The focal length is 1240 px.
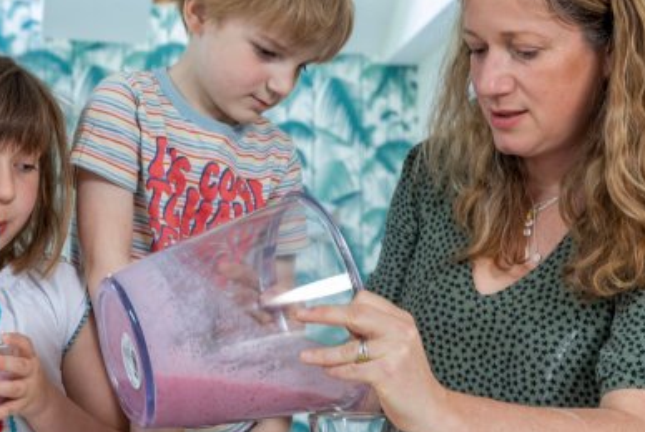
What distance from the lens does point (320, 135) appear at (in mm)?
7309

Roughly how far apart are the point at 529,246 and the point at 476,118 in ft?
0.60

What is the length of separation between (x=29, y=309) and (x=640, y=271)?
683 mm

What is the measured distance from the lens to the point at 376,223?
7.27 meters

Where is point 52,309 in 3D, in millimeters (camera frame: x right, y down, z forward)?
(-321, 112, 1449)

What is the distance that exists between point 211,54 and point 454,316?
46cm

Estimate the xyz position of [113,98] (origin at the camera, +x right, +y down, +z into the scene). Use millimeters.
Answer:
(-262, -148, 1544)

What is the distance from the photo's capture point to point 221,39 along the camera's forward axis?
5.20ft

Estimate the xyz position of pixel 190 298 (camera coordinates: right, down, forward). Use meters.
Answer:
(-0.10, 0.06, 0.91)

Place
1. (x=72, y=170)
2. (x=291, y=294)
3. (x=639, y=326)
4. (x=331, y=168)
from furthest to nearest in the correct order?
(x=331, y=168), (x=72, y=170), (x=639, y=326), (x=291, y=294)

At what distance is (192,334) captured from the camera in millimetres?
907

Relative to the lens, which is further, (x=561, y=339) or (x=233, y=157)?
(x=233, y=157)

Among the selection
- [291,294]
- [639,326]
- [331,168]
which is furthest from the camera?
[331,168]

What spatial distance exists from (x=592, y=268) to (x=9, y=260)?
68 centimetres

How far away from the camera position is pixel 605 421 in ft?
3.68

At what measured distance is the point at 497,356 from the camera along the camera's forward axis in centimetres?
138

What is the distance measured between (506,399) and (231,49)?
0.56 m

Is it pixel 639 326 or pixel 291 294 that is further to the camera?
pixel 639 326

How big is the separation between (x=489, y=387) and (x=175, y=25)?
5.89m

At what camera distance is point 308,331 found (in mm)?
912

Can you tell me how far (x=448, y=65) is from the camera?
162cm

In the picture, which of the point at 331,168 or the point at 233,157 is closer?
the point at 233,157

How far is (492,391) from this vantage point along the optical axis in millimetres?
1378
